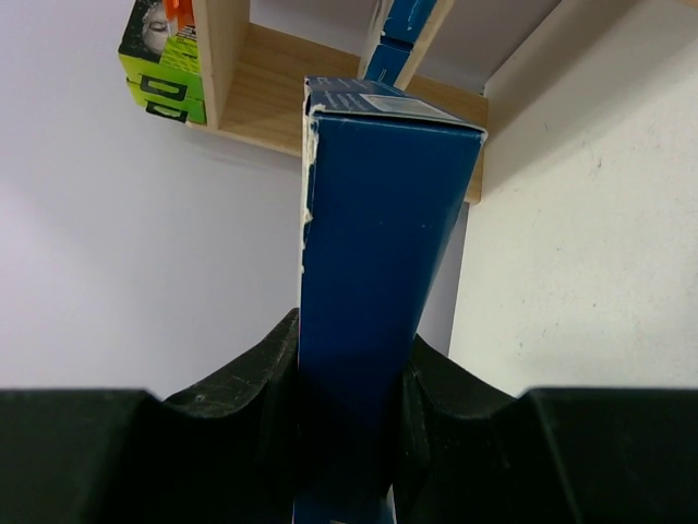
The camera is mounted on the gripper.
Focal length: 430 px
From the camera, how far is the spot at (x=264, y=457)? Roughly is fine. 7 cm
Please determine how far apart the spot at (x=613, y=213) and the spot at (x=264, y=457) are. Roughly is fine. 43 cm
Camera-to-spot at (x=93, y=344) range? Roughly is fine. 59 cm
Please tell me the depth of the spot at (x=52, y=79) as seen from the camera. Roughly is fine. 63 cm
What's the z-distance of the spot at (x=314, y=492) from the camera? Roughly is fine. 12 cm
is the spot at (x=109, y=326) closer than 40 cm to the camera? No
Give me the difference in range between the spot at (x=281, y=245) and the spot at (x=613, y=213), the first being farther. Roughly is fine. 28 cm
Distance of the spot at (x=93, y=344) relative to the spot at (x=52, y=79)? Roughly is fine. 40 cm
